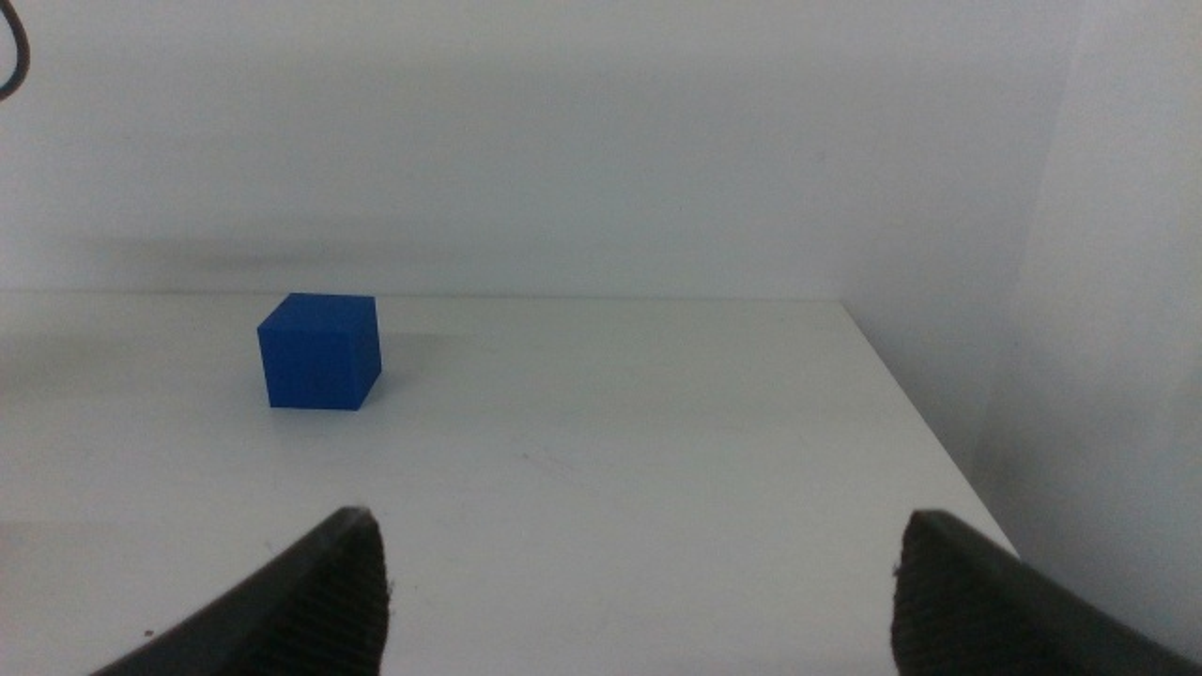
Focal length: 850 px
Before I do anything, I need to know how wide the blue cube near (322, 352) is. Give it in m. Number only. 0.070
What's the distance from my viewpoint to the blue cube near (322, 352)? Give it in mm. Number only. 480
